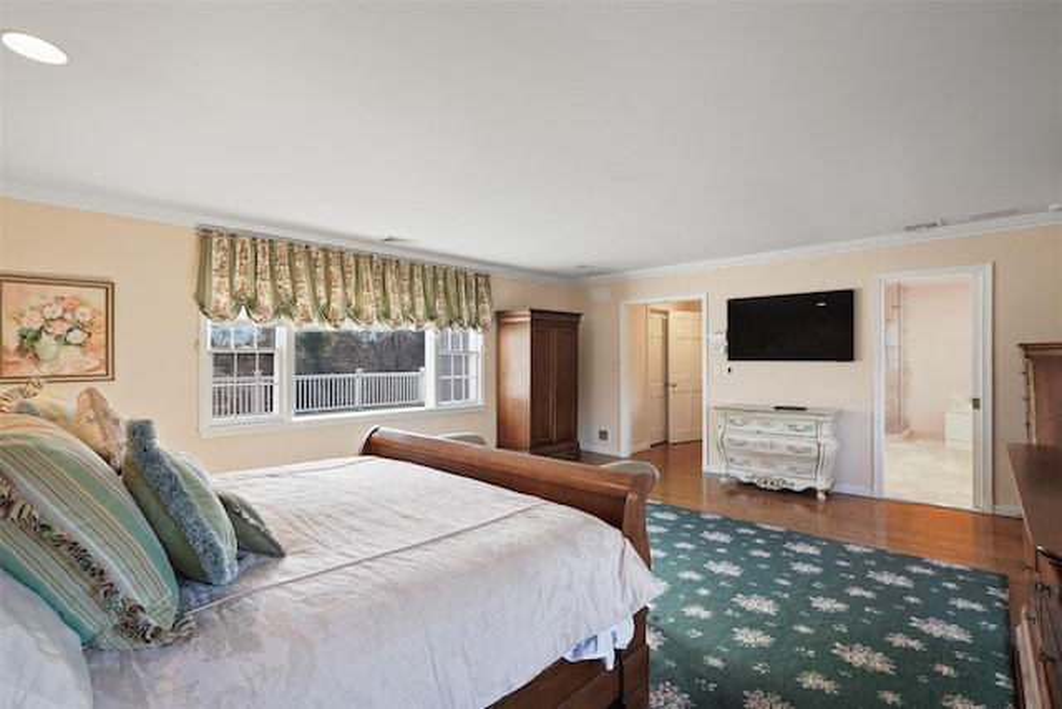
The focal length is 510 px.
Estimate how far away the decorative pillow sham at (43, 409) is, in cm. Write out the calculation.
Edges: (14, 406), (71, 425)
Physical size: about 21.2 cm
Apparent size = sqrt((71 - 14)^2 + (425 - 406)^2) = 60 px
Distance = focal length * physical size / apparent size = 510 * 21.2 / 60 = 180.2 cm
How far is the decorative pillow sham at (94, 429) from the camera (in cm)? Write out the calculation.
Edges: (86, 387), (118, 472)
Physical size: about 29.3 cm
Apparent size = sqrt((118 - 86)^2 + (472 - 387)^2) = 91 px
Distance = focal length * physical size / apparent size = 510 * 29.3 / 91 = 164.2 cm
